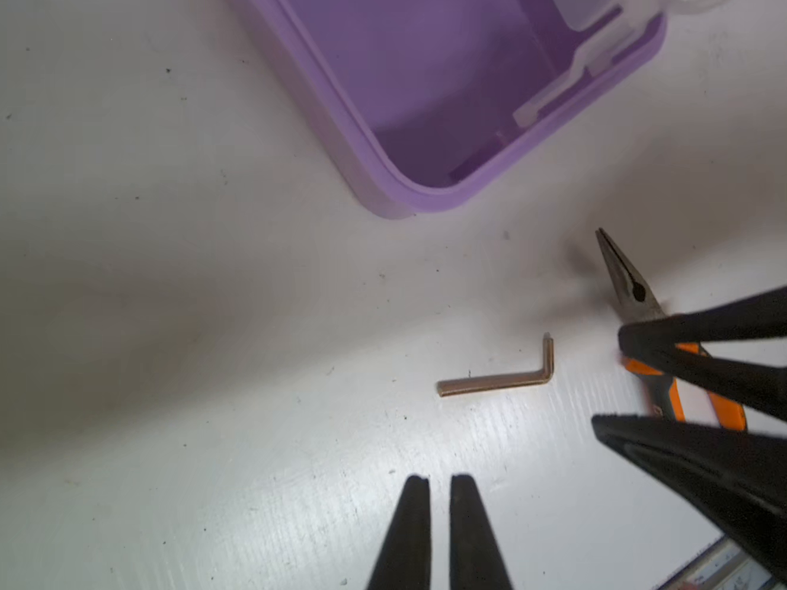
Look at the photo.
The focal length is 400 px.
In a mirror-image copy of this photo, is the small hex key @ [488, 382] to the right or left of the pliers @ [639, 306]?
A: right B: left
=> A
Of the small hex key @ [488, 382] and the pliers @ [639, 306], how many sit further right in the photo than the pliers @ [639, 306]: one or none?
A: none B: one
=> A
